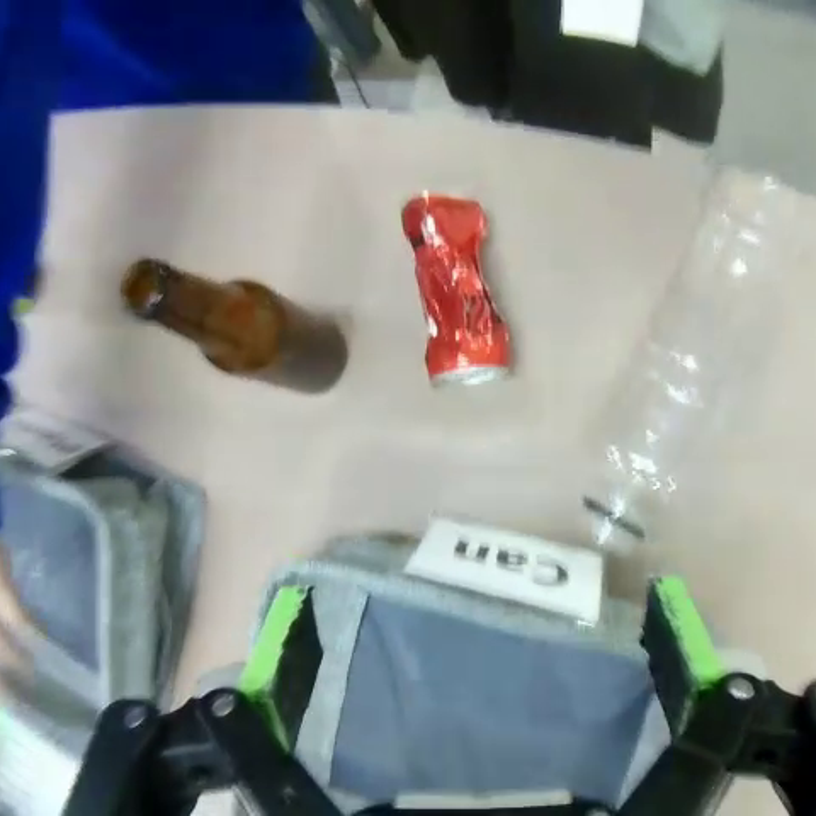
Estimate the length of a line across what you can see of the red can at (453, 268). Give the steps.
Actual span: about 11.9 cm
Edge pixels: (442, 197), (472, 383)
Span in pixels = sqrt((472 - 442)^2 + (383 - 197)^2) = 188 px
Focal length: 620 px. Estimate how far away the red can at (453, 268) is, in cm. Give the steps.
Distance = focal length * actual span / span in pixels = 620 * 11.9 / 188 = 39.2 cm
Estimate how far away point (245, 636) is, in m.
0.416
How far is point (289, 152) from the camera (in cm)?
43.6
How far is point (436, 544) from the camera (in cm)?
35.9
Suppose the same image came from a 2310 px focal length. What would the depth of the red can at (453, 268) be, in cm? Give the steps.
Distance = focal length * actual span / span in pixels = 2310 * 11.9 / 188 = 146.2 cm
